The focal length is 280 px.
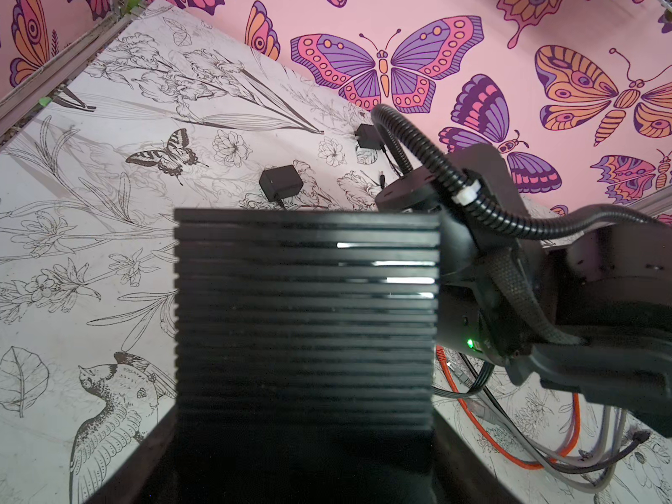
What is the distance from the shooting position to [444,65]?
556 millimetres

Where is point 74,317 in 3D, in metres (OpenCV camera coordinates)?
(-0.227, 0.053, 0.220)

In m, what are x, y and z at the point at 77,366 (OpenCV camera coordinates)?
(-0.212, 0.088, 0.209)

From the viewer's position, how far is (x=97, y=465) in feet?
0.635

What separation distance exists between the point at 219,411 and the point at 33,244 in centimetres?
29.6

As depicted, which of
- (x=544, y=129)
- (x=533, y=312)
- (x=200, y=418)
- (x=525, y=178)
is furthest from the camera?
(x=525, y=178)

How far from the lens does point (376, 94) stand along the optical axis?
23.53 inches

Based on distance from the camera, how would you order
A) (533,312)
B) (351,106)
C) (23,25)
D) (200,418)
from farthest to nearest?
(351,106) → (23,25) → (533,312) → (200,418)

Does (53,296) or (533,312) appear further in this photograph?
(53,296)

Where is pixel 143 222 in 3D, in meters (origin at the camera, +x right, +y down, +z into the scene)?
(-0.209, -0.030, 0.282)

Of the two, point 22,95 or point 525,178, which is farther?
point 525,178

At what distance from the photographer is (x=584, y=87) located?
58.7cm

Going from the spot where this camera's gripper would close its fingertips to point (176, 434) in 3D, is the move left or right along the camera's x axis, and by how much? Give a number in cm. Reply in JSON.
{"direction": "left", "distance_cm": 2.7}

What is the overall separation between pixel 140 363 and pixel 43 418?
69 mm

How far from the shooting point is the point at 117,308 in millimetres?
239

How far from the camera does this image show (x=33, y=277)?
0.215 metres

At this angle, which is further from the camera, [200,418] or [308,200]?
[308,200]

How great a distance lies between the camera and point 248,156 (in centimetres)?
39.4

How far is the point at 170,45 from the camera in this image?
16.21 inches

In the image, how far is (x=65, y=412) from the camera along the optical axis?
0.195 metres

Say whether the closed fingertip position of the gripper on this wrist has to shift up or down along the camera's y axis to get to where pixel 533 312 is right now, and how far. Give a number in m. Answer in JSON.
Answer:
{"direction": "up", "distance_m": 0.021}

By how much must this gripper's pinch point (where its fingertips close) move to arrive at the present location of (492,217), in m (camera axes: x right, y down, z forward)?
(0.087, -0.065, 0.053)

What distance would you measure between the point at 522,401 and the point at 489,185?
42.0 centimetres

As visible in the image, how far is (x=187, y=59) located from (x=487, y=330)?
1.703 feet

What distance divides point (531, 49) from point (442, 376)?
1.785 feet

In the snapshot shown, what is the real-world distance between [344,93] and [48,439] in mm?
643

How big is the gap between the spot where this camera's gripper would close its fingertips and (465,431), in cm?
36.1
